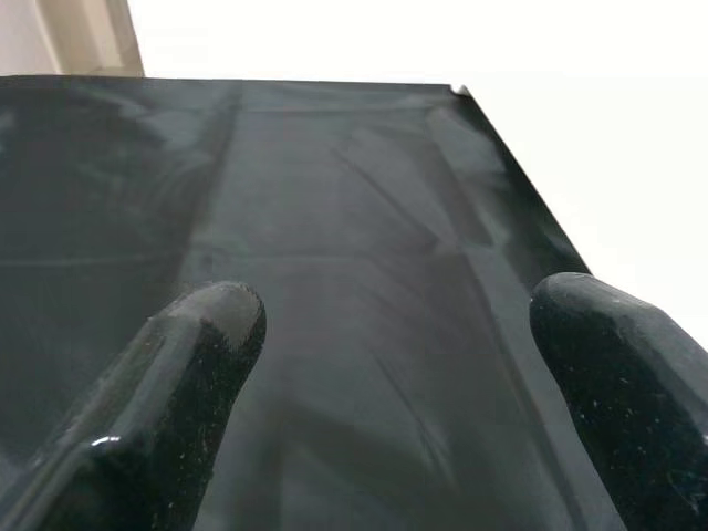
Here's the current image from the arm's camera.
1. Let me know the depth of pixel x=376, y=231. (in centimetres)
About 30.5cm.
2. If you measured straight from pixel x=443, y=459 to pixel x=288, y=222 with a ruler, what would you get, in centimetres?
About 18.2cm.
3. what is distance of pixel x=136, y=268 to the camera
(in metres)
About 0.259m.
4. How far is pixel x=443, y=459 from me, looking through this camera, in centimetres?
About 18.3cm.
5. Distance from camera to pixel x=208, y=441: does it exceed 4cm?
Yes.
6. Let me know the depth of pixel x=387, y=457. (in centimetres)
About 18.1cm.
